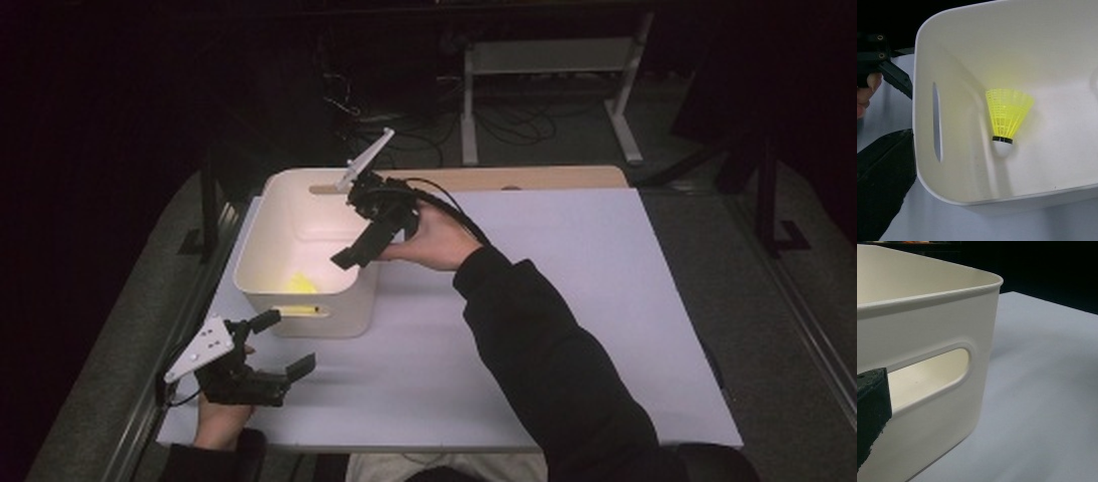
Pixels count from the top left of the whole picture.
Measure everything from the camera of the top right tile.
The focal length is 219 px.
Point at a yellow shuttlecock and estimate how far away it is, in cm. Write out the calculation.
Location: (1006, 118)
Opposite edges: (1009, 89), (1009, 153)
Apparent span = 153 - 89 = 64 px
Physical span ≈ 8.3 cm
Depth = focal length * physical span / apparent span = 219 * 8.3 / 64 = 28.4 cm
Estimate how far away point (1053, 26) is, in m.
0.25
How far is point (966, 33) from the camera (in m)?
0.23
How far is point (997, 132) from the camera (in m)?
0.27
